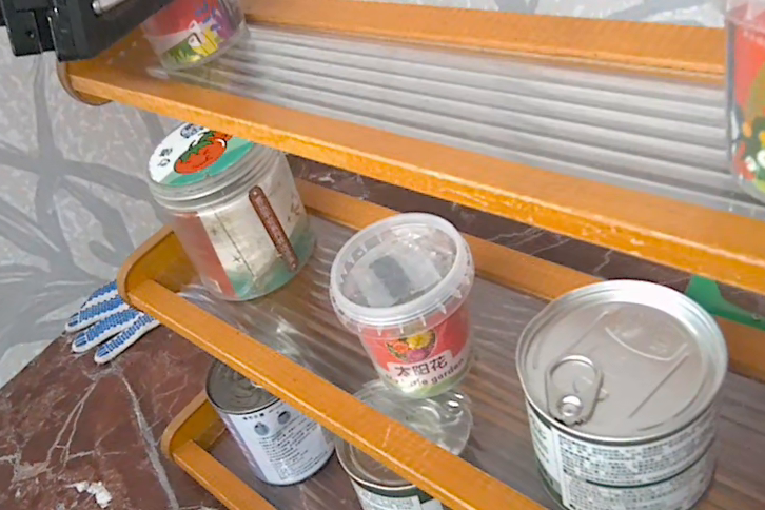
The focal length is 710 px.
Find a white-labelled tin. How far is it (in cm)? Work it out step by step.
Location: (281, 440)
Edges: (209, 399), (317, 470)
Apparent size = sqrt((317 - 209)^2 + (470 - 399)^2) = 129 px
Actual size: about 9.6 cm
Distance from the camera = focal length * actual size / apparent size = 710 * 9.6 / 129 = 52.8 cm
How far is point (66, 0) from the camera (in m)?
0.317
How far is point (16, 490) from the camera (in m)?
0.645
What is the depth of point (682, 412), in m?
0.252
